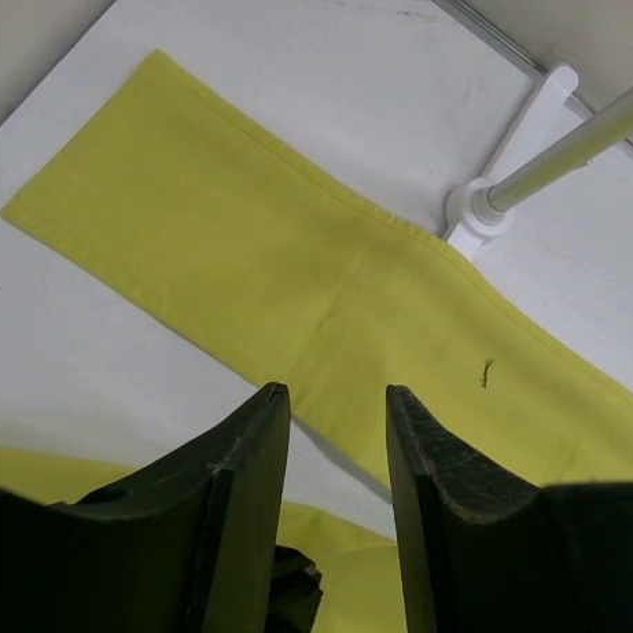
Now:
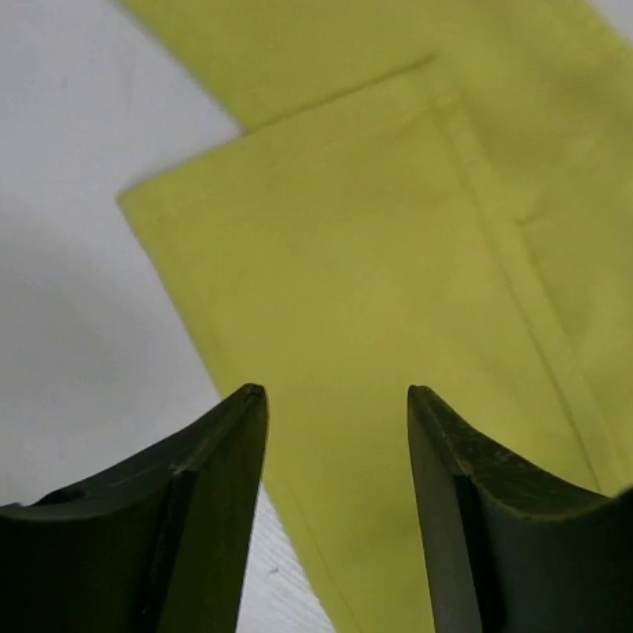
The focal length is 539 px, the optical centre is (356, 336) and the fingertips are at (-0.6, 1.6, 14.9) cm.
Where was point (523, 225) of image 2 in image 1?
[325, 321]
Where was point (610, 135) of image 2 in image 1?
[369, 256]
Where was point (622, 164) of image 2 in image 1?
[381, 272]
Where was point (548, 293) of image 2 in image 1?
[350, 363]
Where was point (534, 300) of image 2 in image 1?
[340, 368]
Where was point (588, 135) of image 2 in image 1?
[355, 258]
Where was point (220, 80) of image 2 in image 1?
[106, 270]
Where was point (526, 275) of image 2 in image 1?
[333, 354]
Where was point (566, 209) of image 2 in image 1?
[351, 306]
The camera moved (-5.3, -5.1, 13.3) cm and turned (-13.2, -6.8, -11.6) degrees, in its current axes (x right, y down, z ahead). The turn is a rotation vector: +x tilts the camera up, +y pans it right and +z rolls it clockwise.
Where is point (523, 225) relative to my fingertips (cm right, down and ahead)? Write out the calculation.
Match in image 1: (325, 321)
Lens distortion: small
With the camera's turn undone = (325, 321) rotated by (13.2, 6.8, 11.6) degrees = (406, 195)
Disparity in x = 406 - 523 = -117 px
Pixels from centre = 406 - 356 = 50 px
Depth = (focal length × move right - pixels from centre × move ahead) / disparity = (539 × (-5.3) - 50 × 13.3) / (-117) = (-2856.7 - 665) / (-117) = -3521.7 / (-117) = 30.1 cm
Right of the camera = (x - centre x) × depth / focal length = (523 - 356) × 30.1 / 539 = 9.3 cm
Down from the camera = (y - centre y) × depth / focal length = (225 - 336) × 30.1 / 539 = -6.2 cm
From the fingertips = (right, down, depth) - fingertips = (9.3, -6.2, 30.1) - (-0.6, 1.6, 14.9) = (9.9, -7.8, 15.2) cm
Between the fingers? no
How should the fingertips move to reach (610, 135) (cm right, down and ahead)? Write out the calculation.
Match in image 1: (369, 256)
Lens distortion: small
With the camera's turn undone = (369, 256) rotated by (13.2, 6.8, 11.6) degrees = (467, 133)
Disparity in x = 467 - 610 = -143 px
Pixels from centre = 467 - 356 = 111 px
Depth = (focal length × move right - pixels from centre × move ahead) / disparity = (539 × (-5.3) - 111 × 13.3) / (-143) = (-2856.7 - 1476.3) / (-143) = -4333 / (-143) = 30.3 cm
Right of the camera ≈ 14.4 cm
Down from the camera ≈ -11.4 cm
From the fingertips = (right, down, depth) - fingertips = (14.4, -11.4, 30.3) - (-0.6, 1.6, 14.9) = (15.0, -13.0, 15.4) cm
Between the fingers? no
